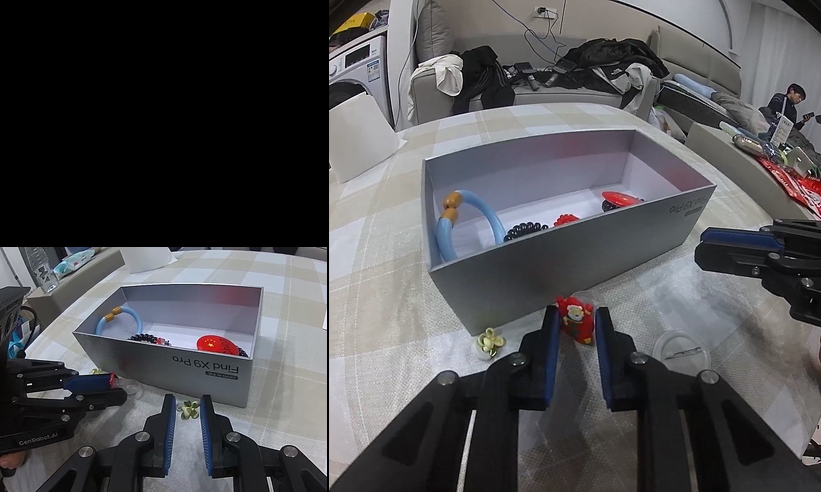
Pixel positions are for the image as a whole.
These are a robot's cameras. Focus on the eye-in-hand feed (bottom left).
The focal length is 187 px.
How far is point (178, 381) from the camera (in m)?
0.152
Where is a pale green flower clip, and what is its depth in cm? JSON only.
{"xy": [190, 410], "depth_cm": 15.6}
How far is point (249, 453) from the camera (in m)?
0.065
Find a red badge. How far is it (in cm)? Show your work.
Position in the image: (215, 346)
Opposite edges: (197, 340), (237, 347)
Size in pixels = √((237 − 197)² + (347 − 340)²) = 41 px
Actual size ≈ 4.1 cm
Depth = focal length × actual size / size in pixels = 187 × 4.1 / 41 = 18.7 cm
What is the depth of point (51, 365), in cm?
16.6
